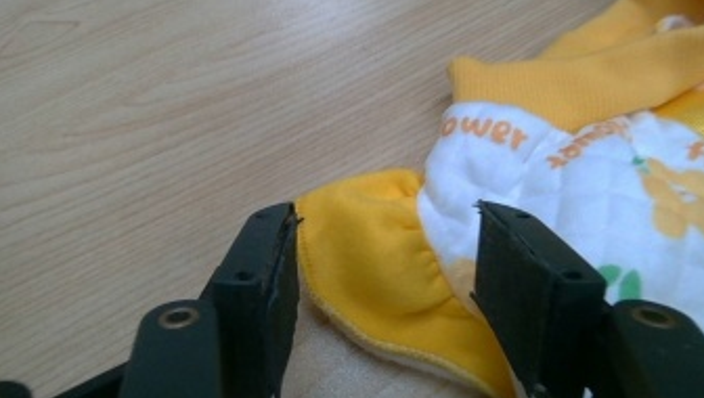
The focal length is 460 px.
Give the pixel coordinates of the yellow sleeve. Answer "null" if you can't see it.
x=369, y=267

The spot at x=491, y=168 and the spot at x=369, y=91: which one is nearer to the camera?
The spot at x=491, y=168

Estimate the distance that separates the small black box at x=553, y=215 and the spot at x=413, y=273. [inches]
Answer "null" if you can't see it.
null

